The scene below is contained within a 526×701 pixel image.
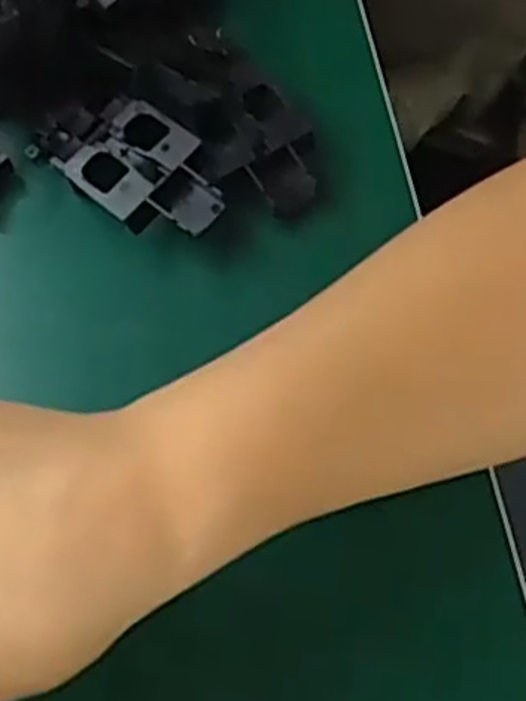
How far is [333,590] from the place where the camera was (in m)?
0.303

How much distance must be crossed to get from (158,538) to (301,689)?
93 mm

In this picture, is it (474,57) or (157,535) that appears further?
(474,57)

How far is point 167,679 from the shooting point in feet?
0.979

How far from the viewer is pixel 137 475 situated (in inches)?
9.25

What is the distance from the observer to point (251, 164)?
13.78 inches

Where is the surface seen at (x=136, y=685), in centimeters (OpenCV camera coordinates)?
(-3.8, 10.0, 29.7)

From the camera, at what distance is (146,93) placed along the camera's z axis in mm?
350

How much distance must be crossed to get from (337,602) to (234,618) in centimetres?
3.3

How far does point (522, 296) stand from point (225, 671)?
0.146 metres

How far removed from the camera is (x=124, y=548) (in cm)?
23.2

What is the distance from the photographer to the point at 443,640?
0.972 ft

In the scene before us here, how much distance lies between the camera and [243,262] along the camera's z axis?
35.2cm

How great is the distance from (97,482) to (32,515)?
17mm

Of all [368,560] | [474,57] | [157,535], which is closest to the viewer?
[157,535]

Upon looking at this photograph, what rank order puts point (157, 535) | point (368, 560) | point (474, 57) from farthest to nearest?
point (474, 57) → point (368, 560) → point (157, 535)

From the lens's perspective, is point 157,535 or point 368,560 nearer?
point 157,535

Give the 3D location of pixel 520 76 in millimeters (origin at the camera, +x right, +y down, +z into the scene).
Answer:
(239, -252, 812)

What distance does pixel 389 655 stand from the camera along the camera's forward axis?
0.978ft

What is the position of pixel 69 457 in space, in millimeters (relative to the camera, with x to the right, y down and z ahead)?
(-49, 26, 240)

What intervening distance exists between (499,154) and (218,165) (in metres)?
0.515

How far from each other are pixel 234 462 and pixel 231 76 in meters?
0.192
